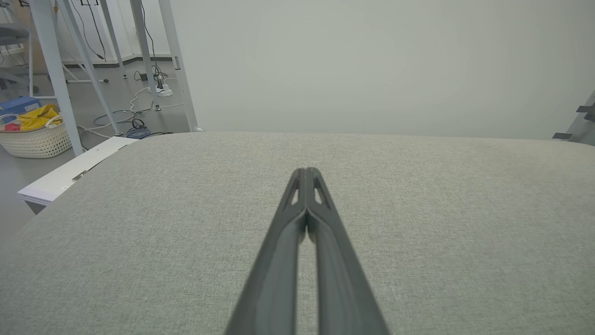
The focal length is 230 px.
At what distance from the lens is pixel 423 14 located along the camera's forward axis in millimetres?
514

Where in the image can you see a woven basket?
(34, 137)

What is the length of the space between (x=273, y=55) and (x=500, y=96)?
640 millimetres

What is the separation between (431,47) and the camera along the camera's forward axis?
0.553 m

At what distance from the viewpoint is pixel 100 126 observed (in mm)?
1290

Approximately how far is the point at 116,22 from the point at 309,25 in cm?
277.6

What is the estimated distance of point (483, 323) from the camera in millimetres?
174

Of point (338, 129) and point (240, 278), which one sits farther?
point (338, 129)

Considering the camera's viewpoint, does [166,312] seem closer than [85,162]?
Yes

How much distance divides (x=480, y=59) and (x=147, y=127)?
4.993ft

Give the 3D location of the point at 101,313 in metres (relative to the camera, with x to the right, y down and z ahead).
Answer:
(-0.161, 0.127, 0.176)

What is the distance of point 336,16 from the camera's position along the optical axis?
528mm

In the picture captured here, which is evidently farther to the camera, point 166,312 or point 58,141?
point 58,141

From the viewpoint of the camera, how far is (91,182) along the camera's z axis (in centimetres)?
32.9

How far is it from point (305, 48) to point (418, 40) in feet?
0.919

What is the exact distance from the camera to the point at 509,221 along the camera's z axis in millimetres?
254

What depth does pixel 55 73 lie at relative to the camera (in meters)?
0.761

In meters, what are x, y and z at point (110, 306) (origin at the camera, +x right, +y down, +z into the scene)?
(-0.156, 0.124, 0.181)
